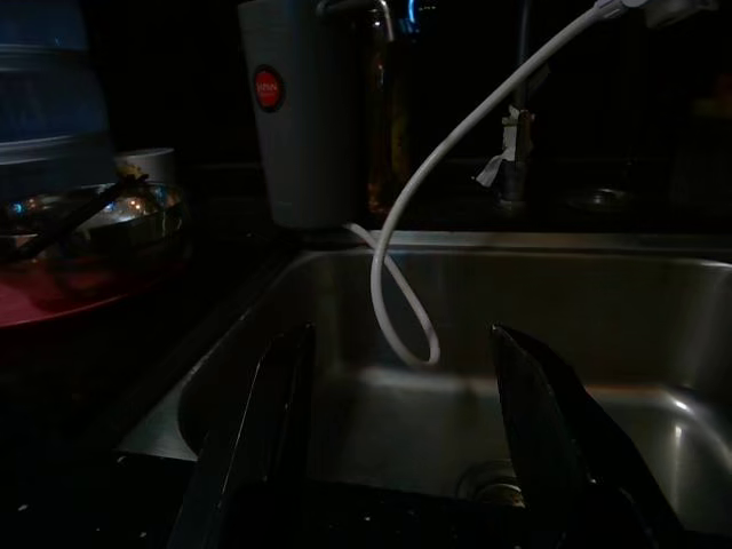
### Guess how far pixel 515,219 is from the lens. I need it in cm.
54 centimetres

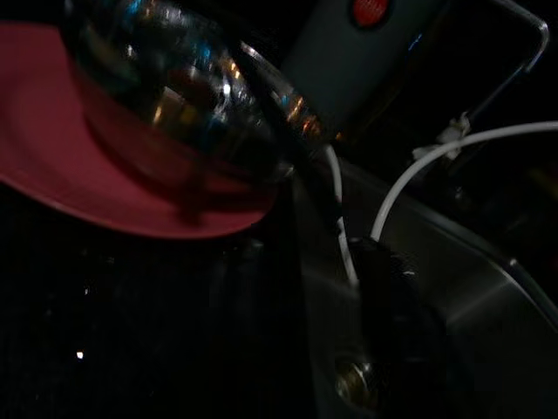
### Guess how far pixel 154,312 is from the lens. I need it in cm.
15 centimetres

